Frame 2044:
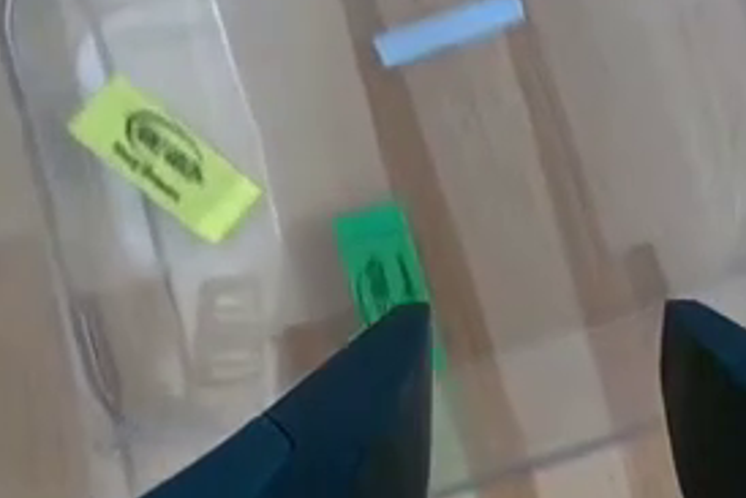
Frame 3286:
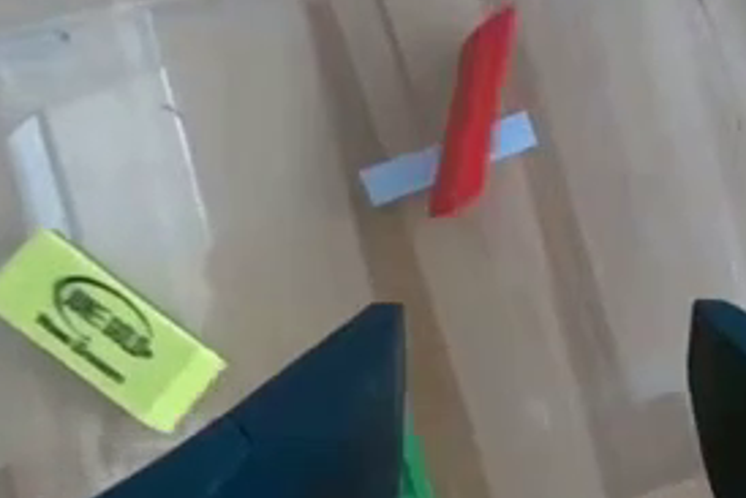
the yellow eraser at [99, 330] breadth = 2 cm
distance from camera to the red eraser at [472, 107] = 22 cm
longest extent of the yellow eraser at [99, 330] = 5 cm
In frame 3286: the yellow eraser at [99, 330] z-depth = 19 cm
